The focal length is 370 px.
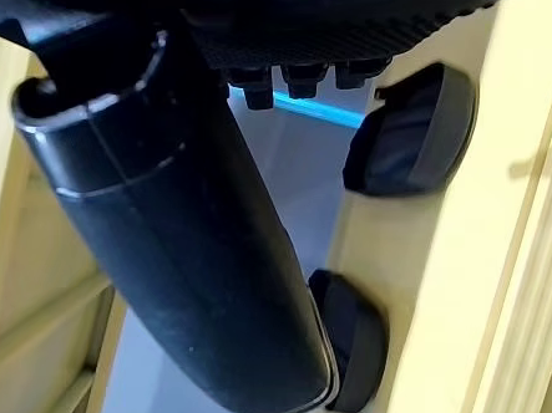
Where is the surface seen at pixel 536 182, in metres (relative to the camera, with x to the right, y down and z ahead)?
(0.169, -0.016, 0.249)

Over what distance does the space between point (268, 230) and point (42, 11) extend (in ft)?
0.15

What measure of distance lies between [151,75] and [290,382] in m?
0.07

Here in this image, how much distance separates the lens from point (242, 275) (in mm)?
65

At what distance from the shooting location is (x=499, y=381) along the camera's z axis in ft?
0.80

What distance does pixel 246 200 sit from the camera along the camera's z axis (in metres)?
0.06

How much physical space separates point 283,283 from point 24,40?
55 millimetres

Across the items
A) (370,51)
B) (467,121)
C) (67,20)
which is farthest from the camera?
(467,121)

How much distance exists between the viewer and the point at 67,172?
5.2cm

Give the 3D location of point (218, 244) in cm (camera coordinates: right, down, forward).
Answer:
(-0.9, 0.6, 6.1)

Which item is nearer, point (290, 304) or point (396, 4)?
point (396, 4)

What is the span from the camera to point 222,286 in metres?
0.07

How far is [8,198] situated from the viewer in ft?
0.74

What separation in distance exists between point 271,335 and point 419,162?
0.34 metres

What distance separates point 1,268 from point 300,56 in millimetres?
251

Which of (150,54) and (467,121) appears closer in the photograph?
(150,54)

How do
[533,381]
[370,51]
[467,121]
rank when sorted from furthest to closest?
[467,121] > [533,381] > [370,51]

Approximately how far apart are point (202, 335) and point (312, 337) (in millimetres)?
26

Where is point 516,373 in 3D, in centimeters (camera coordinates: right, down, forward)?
(15.1, 10.6, 24.4)

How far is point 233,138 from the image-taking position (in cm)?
6.0

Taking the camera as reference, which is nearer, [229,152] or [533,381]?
[229,152]

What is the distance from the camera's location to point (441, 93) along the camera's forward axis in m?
0.36

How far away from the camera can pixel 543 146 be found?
252 mm
